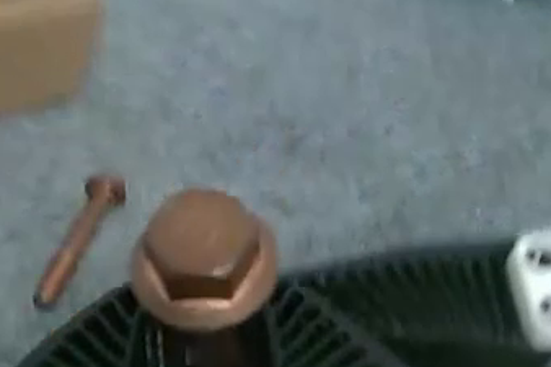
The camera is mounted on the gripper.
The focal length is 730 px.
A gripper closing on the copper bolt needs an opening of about 2.2 centimetres.
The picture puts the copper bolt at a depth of 10.9 centimetres.
